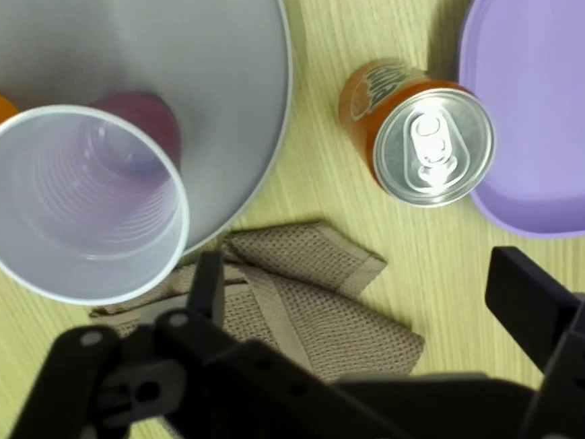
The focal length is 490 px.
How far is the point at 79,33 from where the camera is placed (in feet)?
0.926

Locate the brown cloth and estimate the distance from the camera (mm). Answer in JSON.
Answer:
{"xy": [339, 333], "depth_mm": 354}

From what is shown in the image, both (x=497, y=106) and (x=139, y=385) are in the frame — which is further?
(x=497, y=106)

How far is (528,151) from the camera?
0.328 meters

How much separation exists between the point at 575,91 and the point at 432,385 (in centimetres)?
28.5

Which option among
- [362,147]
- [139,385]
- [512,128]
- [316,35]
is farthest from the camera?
[512,128]

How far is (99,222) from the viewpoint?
0.249 metres

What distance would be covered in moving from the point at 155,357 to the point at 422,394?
0.058 m

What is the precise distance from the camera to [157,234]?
0.235 meters

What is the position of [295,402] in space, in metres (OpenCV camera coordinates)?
(0.000, 0.031, 0.082)

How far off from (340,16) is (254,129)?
3.27 inches

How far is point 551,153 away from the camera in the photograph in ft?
1.081

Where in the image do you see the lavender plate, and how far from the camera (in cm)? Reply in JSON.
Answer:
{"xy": [576, 98], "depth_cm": 31.7}

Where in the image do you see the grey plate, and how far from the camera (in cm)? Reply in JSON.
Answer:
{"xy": [225, 111], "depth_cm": 30.4}

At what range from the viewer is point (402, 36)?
11.71 inches

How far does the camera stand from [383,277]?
36.1cm

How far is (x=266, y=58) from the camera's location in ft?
0.959

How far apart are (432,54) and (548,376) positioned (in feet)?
0.819

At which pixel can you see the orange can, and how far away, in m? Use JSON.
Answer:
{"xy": [413, 134], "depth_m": 0.216}

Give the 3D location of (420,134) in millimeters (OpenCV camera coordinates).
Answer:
(55, -36, 216)

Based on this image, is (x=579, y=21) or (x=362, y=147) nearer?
(x=362, y=147)
